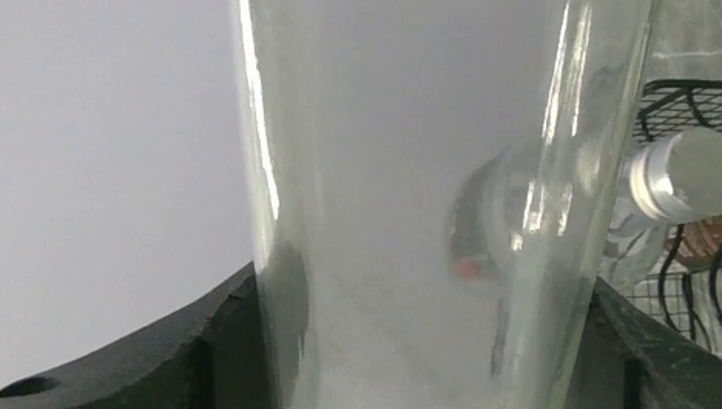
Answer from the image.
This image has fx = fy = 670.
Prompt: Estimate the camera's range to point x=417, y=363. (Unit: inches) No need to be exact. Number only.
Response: 4

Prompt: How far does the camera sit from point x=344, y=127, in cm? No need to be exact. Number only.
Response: 10

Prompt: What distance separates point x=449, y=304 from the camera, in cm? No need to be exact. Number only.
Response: 11

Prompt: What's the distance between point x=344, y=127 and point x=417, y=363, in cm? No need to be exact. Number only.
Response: 4

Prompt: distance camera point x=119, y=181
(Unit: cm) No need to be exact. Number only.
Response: 62

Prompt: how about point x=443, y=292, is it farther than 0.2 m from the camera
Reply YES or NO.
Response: NO

